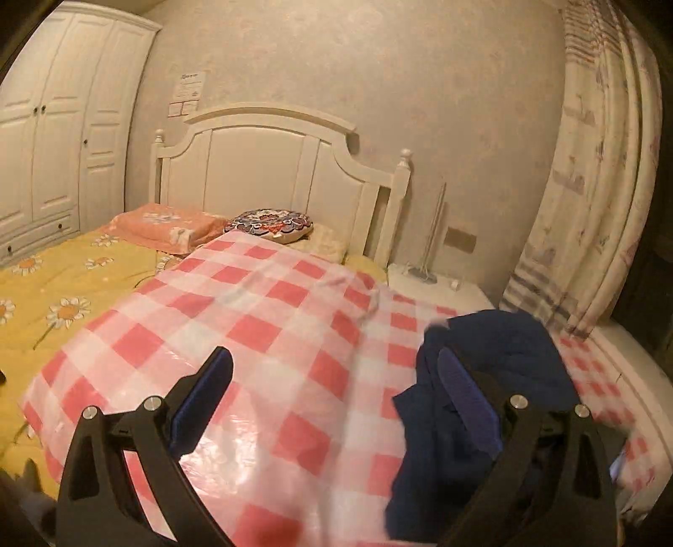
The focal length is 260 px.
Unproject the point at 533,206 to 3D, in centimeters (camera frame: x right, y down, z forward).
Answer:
(102.6, -36.5, 102.0)

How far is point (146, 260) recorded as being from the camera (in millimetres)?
829

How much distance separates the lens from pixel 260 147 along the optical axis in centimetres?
114.1

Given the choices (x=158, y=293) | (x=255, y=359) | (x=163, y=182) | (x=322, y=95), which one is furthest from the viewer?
(x=163, y=182)

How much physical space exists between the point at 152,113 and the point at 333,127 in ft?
4.349

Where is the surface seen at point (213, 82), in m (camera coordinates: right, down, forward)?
(-0.708, -1.126, 1.062)

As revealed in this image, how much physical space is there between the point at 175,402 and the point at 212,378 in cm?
2.3

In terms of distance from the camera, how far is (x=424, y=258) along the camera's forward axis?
3.931 ft

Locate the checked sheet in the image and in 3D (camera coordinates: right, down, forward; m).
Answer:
[261, 319], at (-0.103, 0.059, 0.348)

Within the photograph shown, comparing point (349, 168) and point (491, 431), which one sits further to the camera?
point (349, 168)

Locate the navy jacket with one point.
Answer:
(511,347)

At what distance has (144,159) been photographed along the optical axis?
4.271ft

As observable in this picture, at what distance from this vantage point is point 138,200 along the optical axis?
1412 mm

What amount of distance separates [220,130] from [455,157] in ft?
3.963

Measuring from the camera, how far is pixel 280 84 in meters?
1.034

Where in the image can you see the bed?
[63, 294]

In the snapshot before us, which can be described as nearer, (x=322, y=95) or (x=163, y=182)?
(x=322, y=95)

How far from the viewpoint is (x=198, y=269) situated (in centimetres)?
42.7

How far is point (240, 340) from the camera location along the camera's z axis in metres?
0.306

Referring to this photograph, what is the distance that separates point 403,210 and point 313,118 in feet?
1.991
